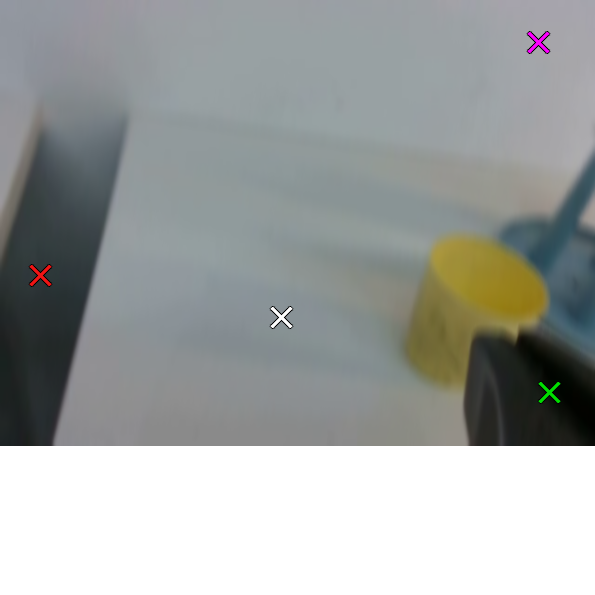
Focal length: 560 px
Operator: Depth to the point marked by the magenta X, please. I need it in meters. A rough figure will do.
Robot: 0.61
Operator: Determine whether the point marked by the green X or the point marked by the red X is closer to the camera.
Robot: point marked by the green X
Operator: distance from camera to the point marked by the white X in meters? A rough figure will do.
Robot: 0.43
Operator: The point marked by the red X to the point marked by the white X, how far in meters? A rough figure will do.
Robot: 0.48
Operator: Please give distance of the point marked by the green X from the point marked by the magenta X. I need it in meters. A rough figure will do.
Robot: 0.62
